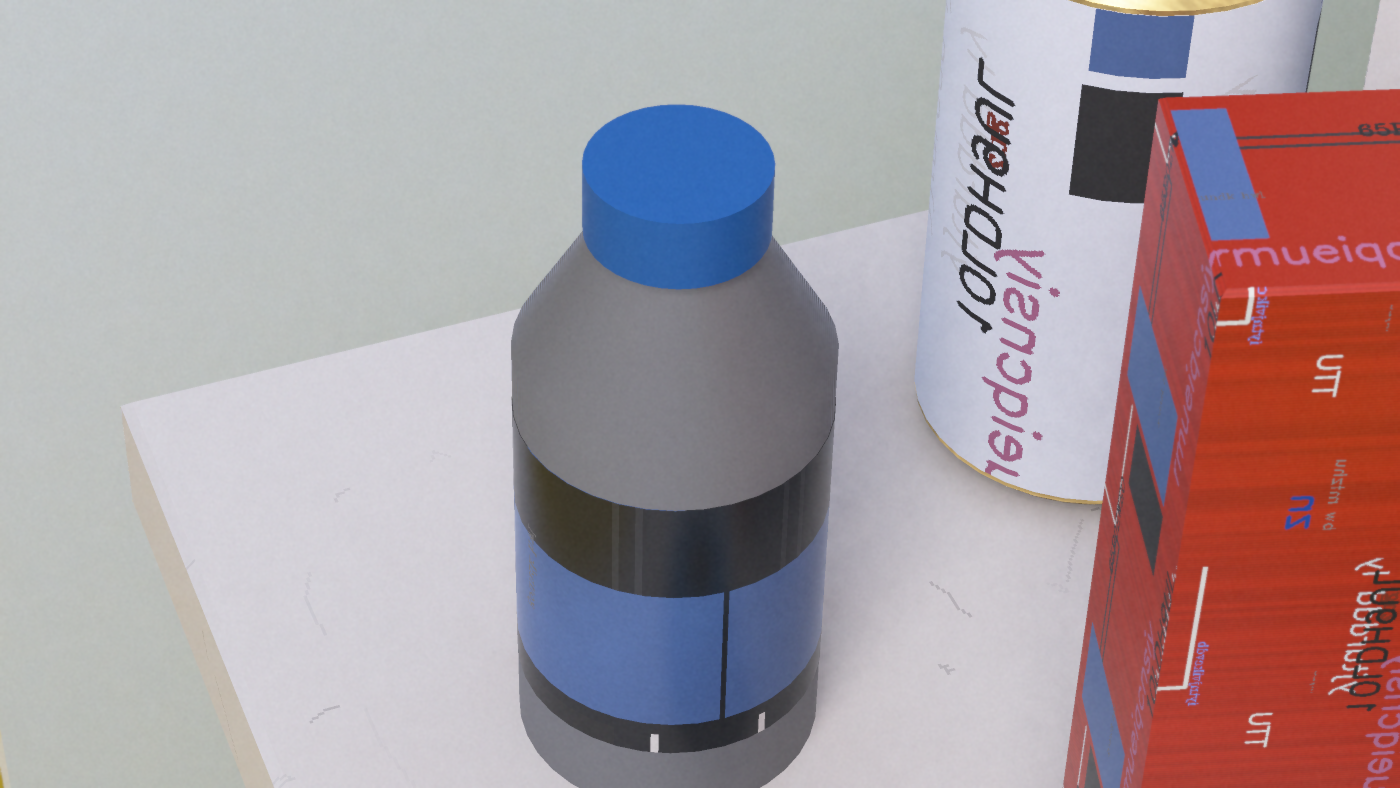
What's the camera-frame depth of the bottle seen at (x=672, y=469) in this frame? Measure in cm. Around 52.6 centimeters
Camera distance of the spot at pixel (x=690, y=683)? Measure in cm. Around 55.9 centimeters
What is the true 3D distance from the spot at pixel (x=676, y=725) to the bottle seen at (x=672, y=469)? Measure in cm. Around 5.9 centimeters
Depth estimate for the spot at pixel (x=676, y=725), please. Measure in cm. Around 56.6 centimeters
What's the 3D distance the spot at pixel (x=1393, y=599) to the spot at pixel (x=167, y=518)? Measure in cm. Around 27.3 centimeters
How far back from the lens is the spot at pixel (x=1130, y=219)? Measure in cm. Around 58.7 centimeters
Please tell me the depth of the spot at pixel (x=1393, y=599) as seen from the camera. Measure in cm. Around 44.0 centimeters
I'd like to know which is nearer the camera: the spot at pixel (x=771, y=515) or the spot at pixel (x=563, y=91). The spot at pixel (x=771, y=515)
